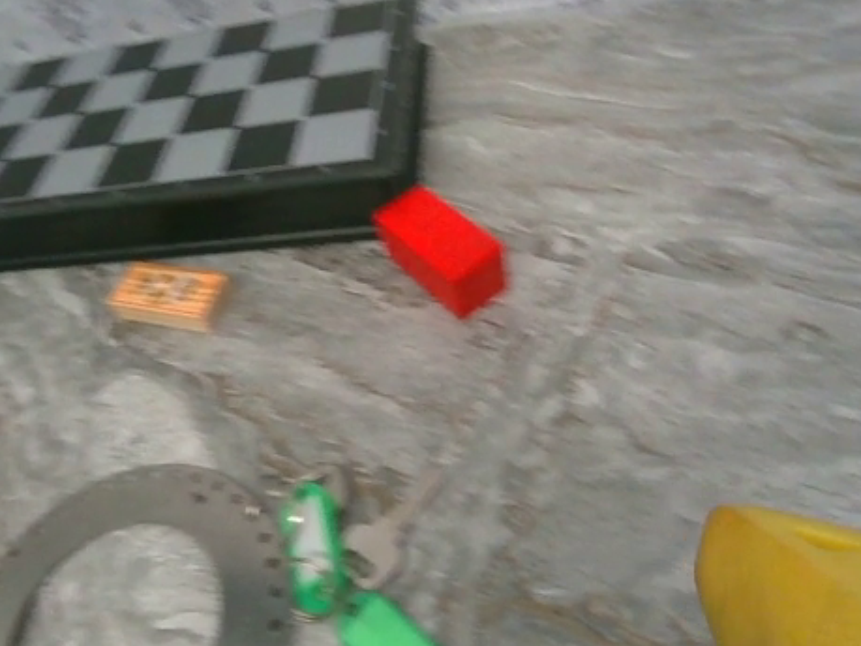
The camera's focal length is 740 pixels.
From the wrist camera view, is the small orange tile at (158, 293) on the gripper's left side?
yes
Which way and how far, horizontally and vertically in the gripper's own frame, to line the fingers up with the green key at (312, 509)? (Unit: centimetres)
Aligning the claw with the green key at (312, 509) in the gripper frame takes 0.7 centimetres left and 13.2 centimetres down.
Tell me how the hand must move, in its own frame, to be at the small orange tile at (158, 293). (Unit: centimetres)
Move the gripper 8.7 centimetres left, 9.9 centimetres down and 26.7 centimetres forward.
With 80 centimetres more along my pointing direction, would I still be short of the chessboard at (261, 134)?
no
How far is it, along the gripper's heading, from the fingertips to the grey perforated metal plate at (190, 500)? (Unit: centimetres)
16.6 centimetres more.
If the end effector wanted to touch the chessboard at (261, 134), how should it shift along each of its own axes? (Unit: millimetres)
In the gripper's frame, the offset from the fingertips to the chessboard at (261, 134) is 37 millimetres left, 31 millimetres down and 326 millimetres forward.
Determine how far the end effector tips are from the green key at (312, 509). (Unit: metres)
Around 0.198 metres to the green key at (312, 509).
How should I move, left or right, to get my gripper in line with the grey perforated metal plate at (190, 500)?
Left, as far as I can tell.
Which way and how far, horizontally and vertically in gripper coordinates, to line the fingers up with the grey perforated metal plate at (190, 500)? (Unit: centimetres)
Move 5.8 centimetres left and 14.5 centimetres down.
